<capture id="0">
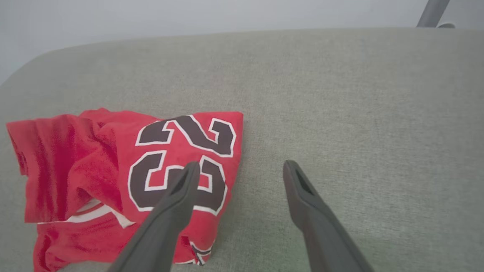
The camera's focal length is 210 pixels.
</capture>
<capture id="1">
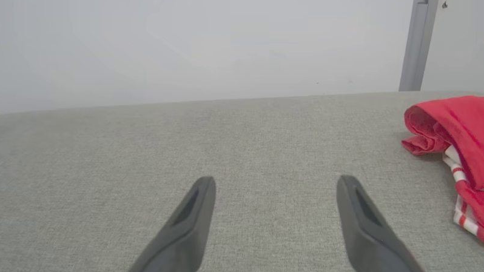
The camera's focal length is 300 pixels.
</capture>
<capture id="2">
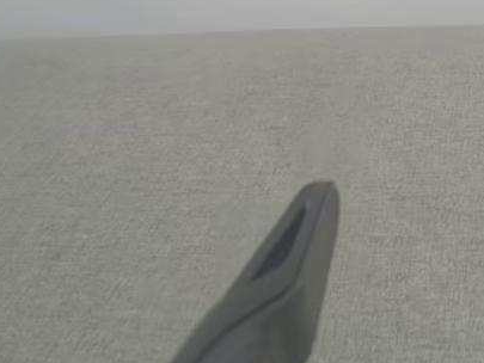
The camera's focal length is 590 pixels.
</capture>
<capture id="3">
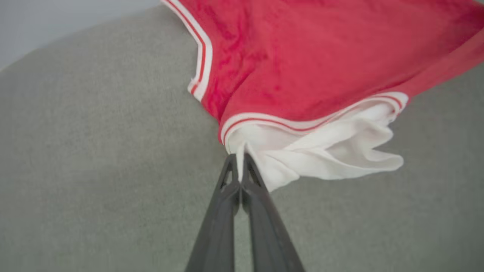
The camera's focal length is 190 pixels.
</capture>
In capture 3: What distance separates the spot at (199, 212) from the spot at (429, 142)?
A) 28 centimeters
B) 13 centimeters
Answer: A)
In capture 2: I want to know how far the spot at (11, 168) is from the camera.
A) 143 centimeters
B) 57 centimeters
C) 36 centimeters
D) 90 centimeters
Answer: C)
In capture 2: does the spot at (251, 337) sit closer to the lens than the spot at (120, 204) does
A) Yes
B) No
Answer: A)
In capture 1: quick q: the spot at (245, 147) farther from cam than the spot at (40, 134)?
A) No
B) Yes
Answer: A)
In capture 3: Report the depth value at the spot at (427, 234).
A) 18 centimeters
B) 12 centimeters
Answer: A)
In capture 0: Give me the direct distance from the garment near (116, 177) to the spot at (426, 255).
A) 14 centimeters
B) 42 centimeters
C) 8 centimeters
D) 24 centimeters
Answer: D)
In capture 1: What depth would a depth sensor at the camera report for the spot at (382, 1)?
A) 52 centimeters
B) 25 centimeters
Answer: A)
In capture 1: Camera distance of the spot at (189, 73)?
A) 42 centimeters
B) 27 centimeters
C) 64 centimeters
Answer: C)
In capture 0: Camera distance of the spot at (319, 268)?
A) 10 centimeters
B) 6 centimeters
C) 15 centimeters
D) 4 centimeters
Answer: B)
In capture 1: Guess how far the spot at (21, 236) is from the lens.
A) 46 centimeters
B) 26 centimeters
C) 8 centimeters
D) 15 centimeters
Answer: B)
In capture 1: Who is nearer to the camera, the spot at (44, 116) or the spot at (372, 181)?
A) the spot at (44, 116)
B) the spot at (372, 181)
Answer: B)
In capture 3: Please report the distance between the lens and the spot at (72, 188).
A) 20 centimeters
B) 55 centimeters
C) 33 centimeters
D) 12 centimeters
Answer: A)
